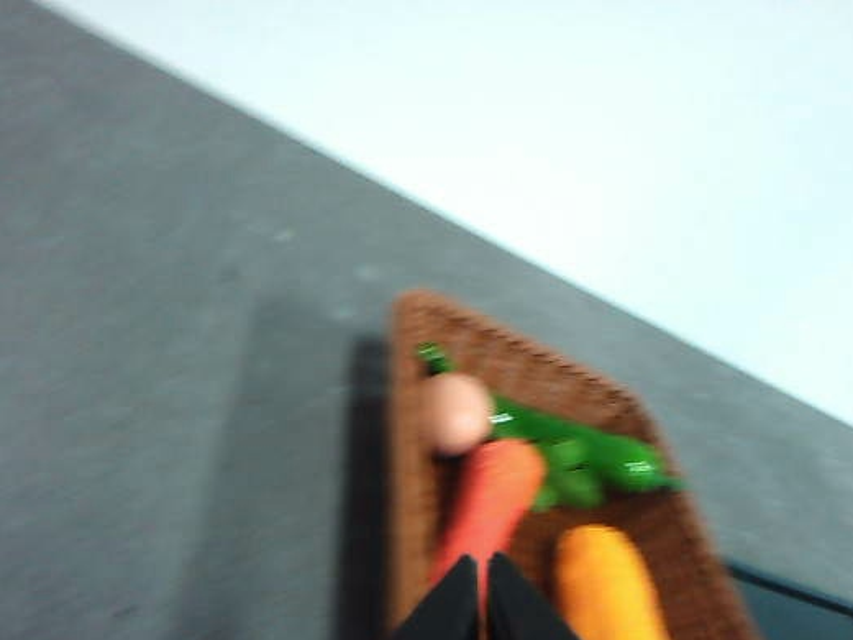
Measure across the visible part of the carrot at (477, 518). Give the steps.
Real size: about 3.0 cm
Edge pixels: (455, 509), (512, 534)
Size in the image = sqrt((512 - 455)^2 + (534 - 509)^2) = 62 px
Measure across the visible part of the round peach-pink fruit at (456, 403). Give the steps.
Real size: about 4.6 cm
Edge pixels: (456, 373), (456, 455)
Size in the image = 455 - 373 = 82 px
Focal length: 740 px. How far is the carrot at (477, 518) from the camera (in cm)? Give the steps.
Depth = focal length * real size / size in the image = 740 * 3.0 / 62 = 35.8 cm
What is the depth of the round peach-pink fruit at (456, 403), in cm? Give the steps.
Depth = focal length * real size / size in the image = 740 * 4.6 / 82 = 41.5 cm
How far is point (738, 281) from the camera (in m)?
0.873
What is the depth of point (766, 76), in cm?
72.2
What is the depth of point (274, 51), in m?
0.643
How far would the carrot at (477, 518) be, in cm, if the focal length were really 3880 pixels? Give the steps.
Depth = focal length * real size / size in the image = 3880 * 3.0 / 62 = 187.7 cm
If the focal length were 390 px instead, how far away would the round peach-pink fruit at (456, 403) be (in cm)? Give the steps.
Depth = focal length * real size / size in the image = 390 * 4.6 / 82 = 21.9 cm
